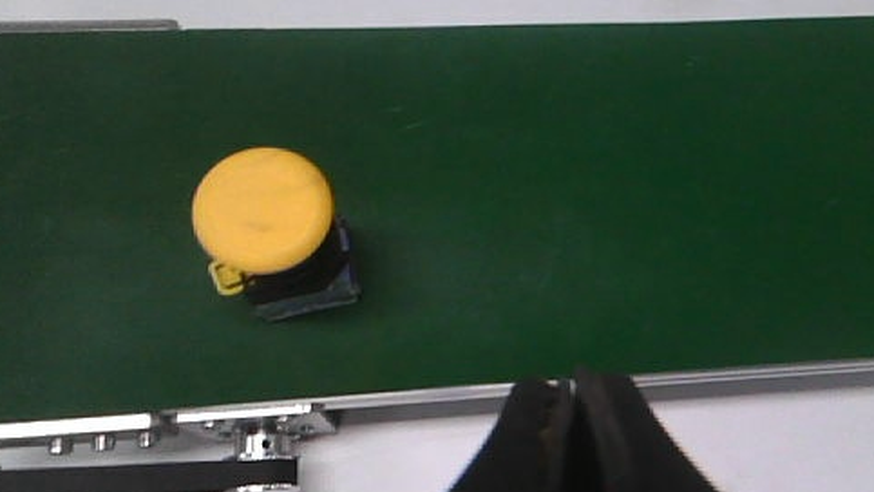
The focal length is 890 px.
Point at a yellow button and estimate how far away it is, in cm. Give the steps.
Pixel: (263, 205)
Edges: (192, 211), (333, 211)
Size in pixels = 333 - 192 = 141 px
Physical size: about 4.1 cm
Depth = focal length * physical size / size in pixels = 890 * 4.1 / 141 = 25.9 cm
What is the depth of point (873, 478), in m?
0.388
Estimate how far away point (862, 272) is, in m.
0.342
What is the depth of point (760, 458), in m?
0.386
